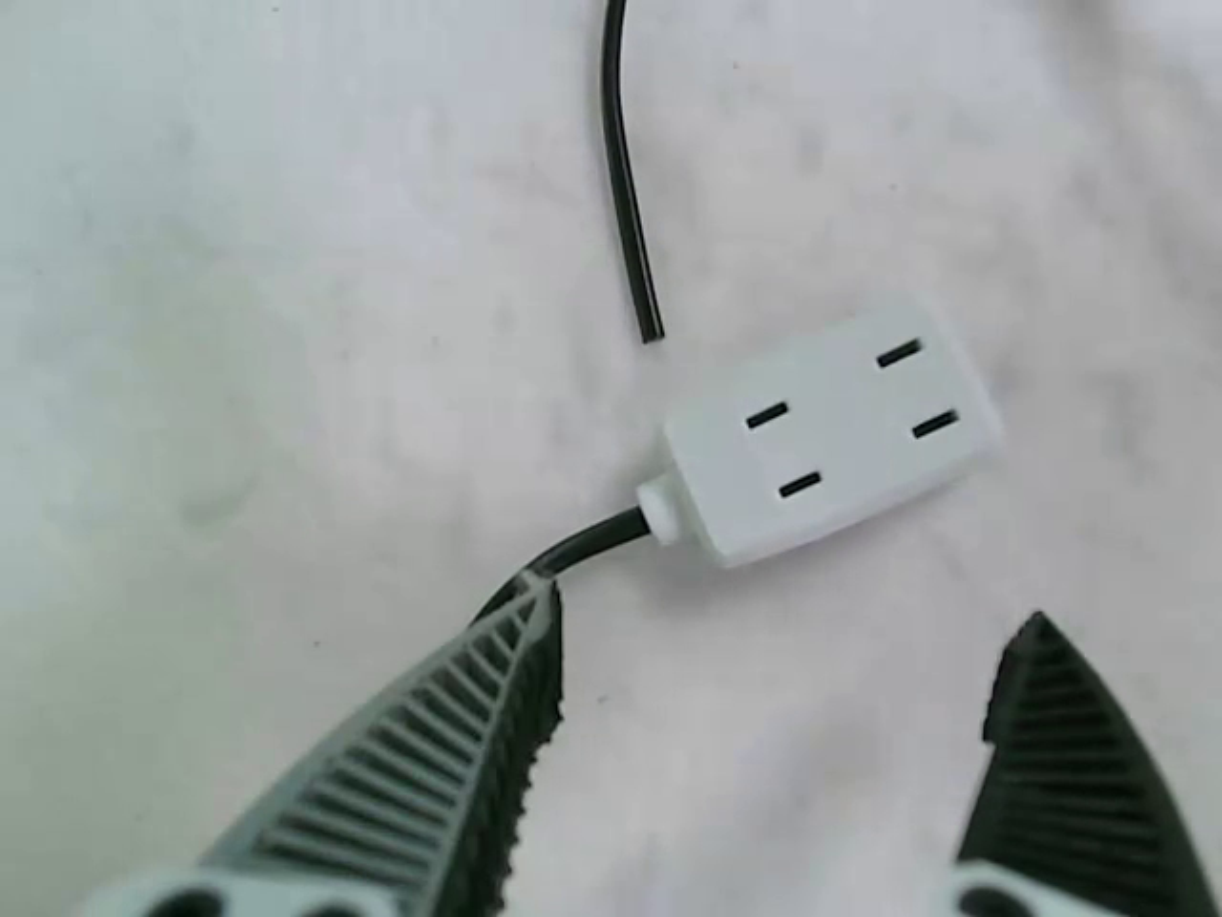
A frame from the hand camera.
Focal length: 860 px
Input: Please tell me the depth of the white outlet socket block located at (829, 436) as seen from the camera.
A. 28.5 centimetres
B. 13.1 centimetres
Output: B.
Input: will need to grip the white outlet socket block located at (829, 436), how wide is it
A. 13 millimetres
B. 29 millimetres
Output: B.
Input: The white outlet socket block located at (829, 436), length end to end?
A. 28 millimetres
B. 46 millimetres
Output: B.
